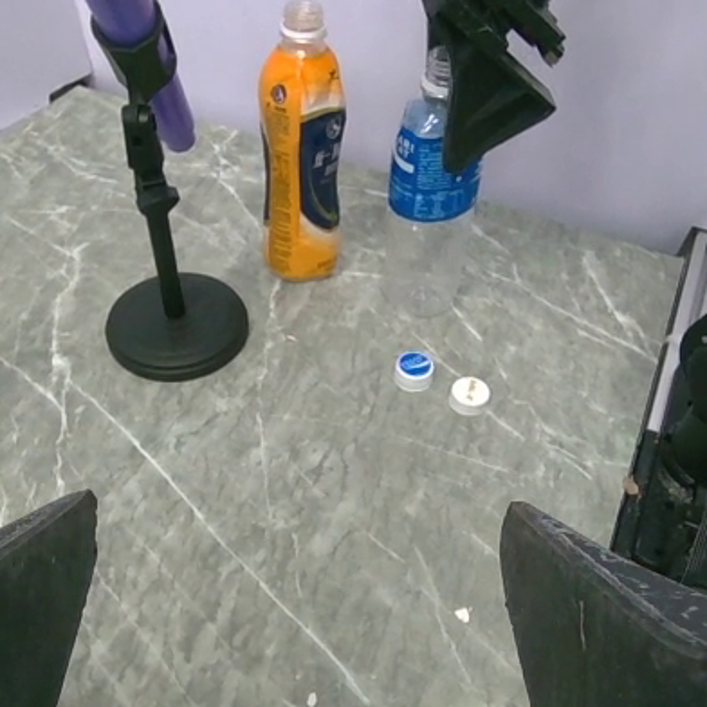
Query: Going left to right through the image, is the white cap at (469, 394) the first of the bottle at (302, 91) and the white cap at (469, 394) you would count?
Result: no
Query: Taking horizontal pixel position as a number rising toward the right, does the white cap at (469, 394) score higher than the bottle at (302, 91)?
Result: yes
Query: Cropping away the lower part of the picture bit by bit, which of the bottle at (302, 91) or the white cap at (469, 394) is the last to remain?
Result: the bottle
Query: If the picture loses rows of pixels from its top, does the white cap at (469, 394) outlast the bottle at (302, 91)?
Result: yes
